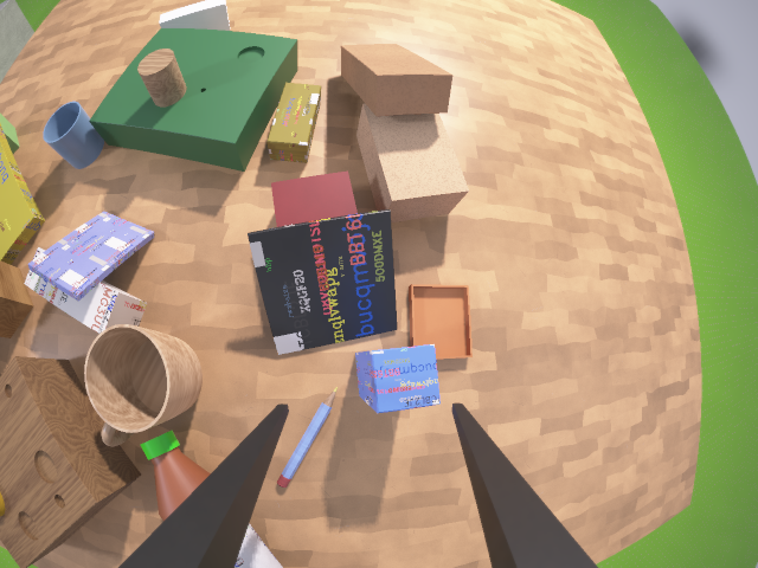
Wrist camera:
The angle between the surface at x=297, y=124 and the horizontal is 0°.
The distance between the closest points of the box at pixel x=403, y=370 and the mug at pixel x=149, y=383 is 128 mm.
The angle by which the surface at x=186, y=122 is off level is 0°.
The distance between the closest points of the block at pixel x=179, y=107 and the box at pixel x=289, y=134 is 7 mm.
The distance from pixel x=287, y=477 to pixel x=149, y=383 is 138 mm.
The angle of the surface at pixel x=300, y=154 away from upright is 0°.
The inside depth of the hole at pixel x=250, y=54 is 5 mm.
